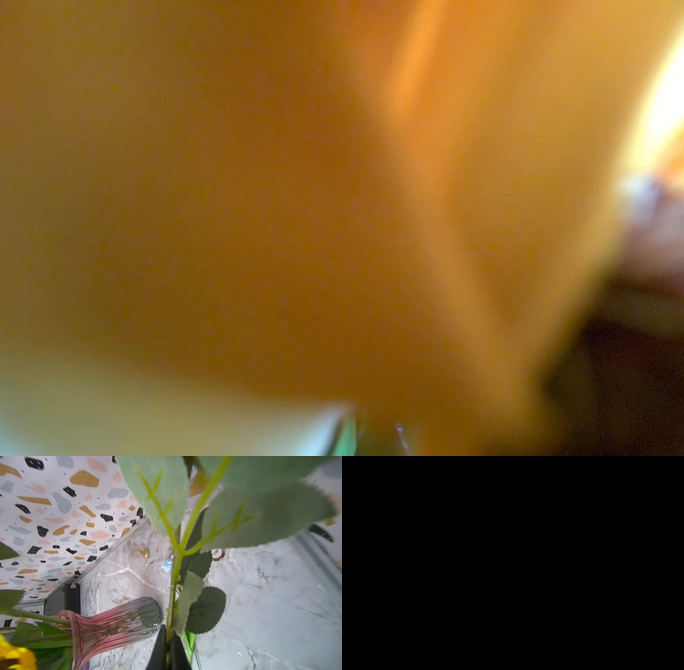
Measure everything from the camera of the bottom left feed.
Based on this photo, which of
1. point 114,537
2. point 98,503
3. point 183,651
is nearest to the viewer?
point 183,651

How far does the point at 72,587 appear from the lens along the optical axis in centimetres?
59.5

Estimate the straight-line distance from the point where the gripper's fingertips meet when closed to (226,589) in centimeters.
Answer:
21.5

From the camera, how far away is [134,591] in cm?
41.4

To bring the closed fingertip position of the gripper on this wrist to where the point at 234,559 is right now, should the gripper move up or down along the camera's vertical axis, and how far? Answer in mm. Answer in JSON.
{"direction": "up", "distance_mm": 57}

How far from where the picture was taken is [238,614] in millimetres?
250

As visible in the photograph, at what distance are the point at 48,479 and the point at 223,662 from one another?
54.8 centimetres

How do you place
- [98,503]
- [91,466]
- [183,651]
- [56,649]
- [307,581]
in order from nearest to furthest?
[183,651]
[56,649]
[307,581]
[91,466]
[98,503]

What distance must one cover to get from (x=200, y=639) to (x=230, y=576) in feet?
0.50

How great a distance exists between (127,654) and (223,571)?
1.278 ft

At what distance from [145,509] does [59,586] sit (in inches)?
35.80

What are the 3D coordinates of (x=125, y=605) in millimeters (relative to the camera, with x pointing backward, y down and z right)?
(-288, 96, -104)

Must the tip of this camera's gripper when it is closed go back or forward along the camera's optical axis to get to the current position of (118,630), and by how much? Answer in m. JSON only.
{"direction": "forward", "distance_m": 0.145}

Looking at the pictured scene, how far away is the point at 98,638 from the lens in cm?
20.5

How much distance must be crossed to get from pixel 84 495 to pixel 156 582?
308mm

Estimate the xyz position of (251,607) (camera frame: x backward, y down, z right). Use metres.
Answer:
(-0.239, 0.083, 0.166)

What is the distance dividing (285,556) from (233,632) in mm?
170

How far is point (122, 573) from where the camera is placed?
0.46 meters

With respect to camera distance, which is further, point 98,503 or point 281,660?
point 98,503

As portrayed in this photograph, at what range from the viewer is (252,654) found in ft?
0.76

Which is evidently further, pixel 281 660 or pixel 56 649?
pixel 281 660

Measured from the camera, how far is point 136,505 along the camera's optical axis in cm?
41.5

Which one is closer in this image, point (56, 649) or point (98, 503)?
point (56, 649)

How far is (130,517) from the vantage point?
45.0 centimetres

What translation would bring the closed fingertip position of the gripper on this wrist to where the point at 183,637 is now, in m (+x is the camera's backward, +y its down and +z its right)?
(-0.205, 0.124, 0.036)

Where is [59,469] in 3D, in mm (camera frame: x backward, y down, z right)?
(-272, -196, -247)

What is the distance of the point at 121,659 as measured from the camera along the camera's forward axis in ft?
1.34
